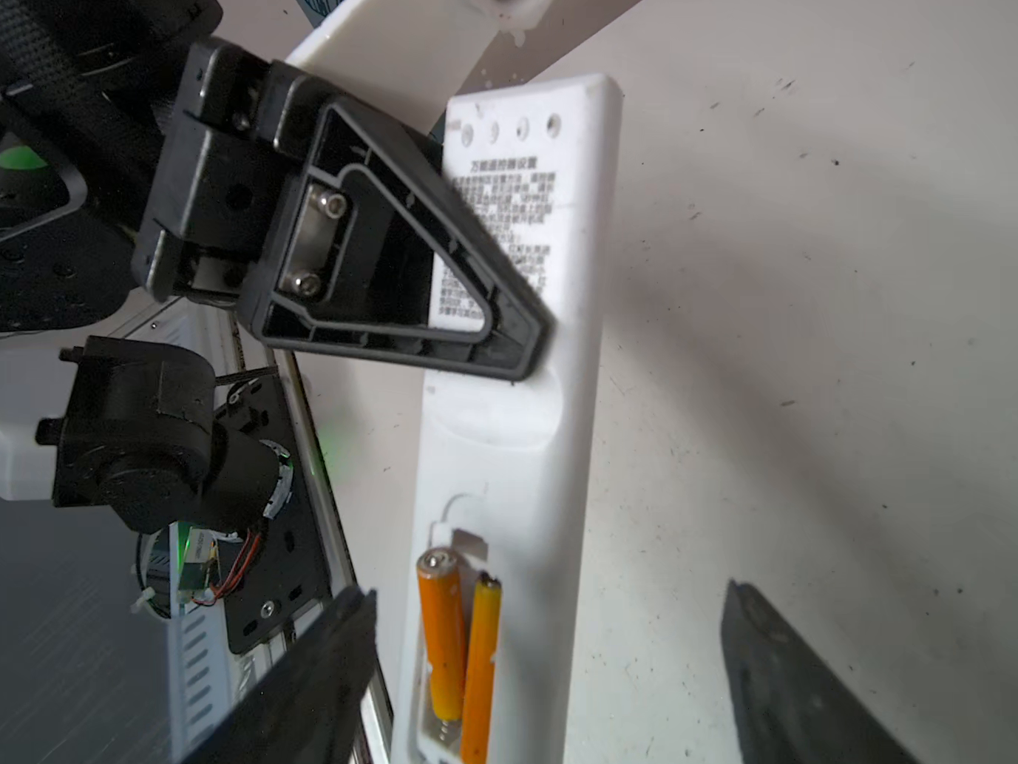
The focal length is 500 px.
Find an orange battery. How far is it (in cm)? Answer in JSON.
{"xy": [440, 585], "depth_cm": 11.3}
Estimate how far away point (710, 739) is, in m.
0.236
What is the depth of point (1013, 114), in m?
0.354
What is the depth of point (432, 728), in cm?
12.8
